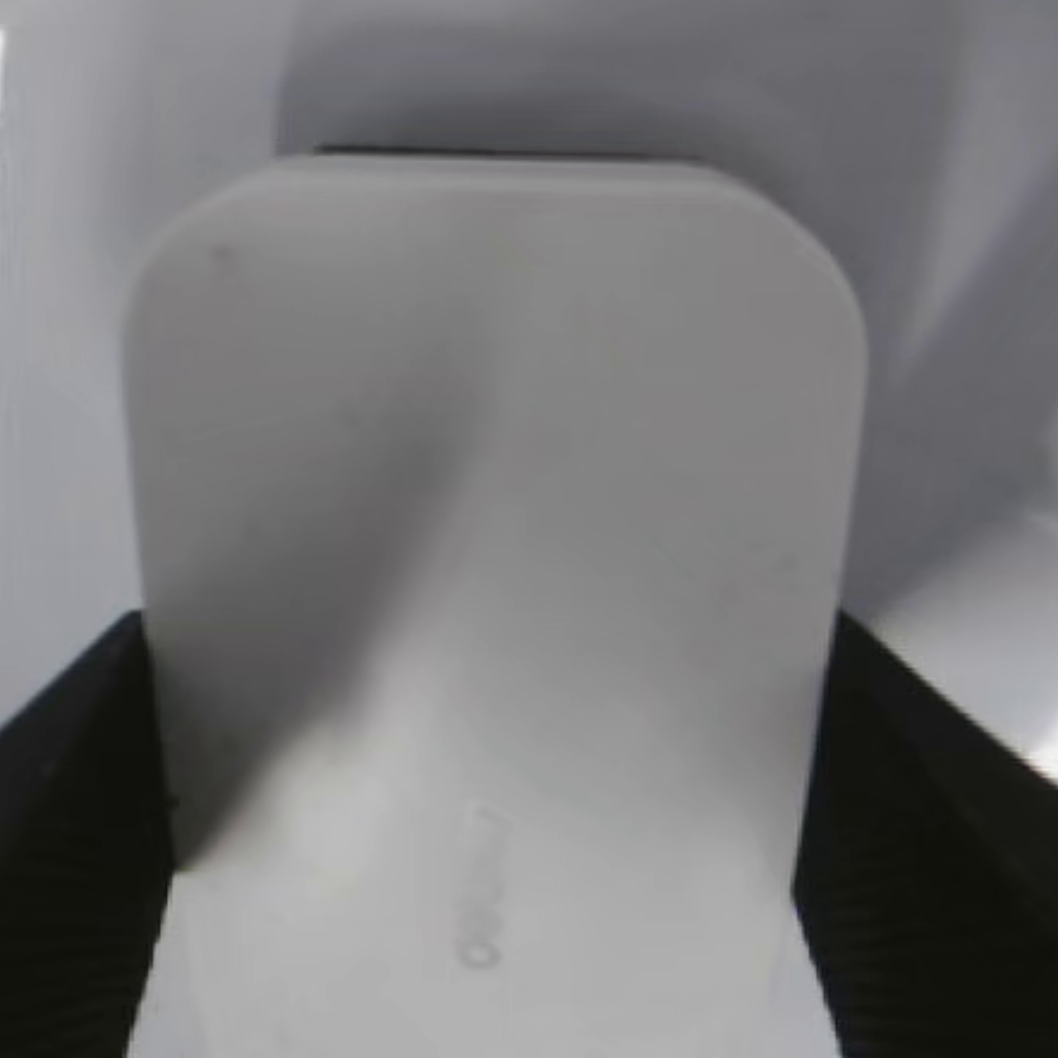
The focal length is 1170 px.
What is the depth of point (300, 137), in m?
0.137
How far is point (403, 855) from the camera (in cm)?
11.3
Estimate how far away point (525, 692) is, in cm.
10.6
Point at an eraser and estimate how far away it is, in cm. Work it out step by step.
Location: (487, 532)
Edge pixels: (144, 605), (834, 605)
Apparent span = 834 − 144 = 690 px
Real span ≈ 6.1 cm
Depth = focal length × real span / apparent span = 1170 × 6.1 / 690 = 10.3 cm
